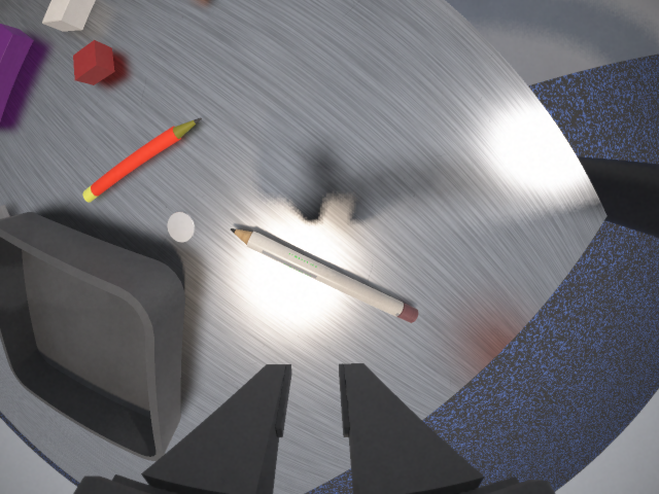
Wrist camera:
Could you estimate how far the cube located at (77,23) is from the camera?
approximately 0.124 m
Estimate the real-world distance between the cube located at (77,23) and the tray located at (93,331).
approximately 0.259 m
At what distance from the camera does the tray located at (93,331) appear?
approximately 0.200 m
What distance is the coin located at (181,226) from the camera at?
approximately 0.179 m
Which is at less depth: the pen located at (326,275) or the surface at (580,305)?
the pen located at (326,275)
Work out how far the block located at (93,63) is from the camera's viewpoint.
approximately 0.127 m
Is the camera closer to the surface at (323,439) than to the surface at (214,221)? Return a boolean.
false
